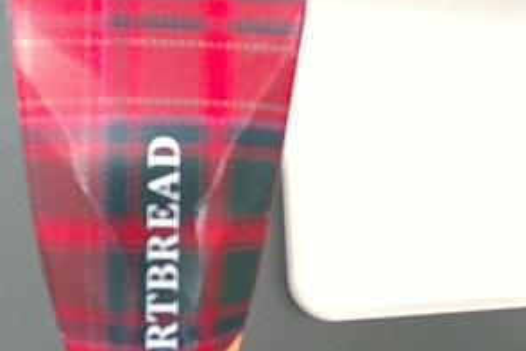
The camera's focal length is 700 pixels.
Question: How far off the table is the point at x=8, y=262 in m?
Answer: 0.000

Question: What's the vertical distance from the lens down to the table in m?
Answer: 0.505

